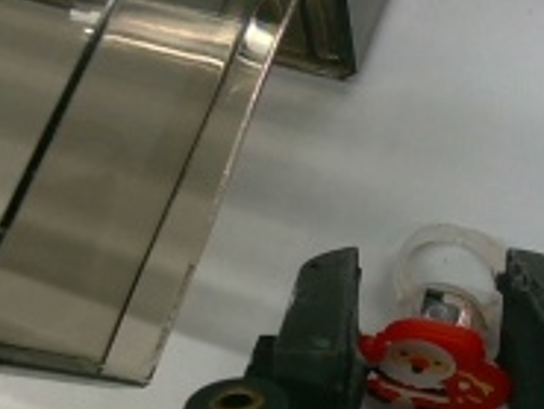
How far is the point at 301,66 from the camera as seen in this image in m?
0.139

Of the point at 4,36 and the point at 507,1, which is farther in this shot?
the point at 4,36

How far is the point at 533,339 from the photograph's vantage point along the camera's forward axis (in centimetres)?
7.6

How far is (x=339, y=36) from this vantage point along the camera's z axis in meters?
0.126

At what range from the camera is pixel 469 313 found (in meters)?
0.089

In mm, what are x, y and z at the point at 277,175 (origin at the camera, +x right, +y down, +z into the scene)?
(2, -6, 132)

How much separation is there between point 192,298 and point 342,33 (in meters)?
0.058

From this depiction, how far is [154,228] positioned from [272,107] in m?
0.060

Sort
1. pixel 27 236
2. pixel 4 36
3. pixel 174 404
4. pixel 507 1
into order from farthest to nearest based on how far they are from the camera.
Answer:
1. pixel 4 36
2. pixel 507 1
3. pixel 174 404
4. pixel 27 236

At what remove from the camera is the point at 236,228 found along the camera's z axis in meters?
0.129

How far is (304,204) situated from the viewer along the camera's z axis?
0.128 metres

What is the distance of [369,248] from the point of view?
0.120 m

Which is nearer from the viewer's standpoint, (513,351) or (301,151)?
(513,351)

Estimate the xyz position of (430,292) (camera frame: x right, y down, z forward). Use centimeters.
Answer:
(2.3, 1.3, 9.2)

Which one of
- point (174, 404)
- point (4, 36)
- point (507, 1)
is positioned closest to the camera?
point (174, 404)

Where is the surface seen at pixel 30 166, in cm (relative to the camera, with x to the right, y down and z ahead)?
(-2.3, -0.3, 6.7)

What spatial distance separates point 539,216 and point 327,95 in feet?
0.166

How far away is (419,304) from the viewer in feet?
0.295

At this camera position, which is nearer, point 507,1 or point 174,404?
point 174,404

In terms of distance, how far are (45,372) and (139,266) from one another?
0.063ft

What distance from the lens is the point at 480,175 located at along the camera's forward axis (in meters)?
0.123

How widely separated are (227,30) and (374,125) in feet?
0.147

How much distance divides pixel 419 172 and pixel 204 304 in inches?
1.93
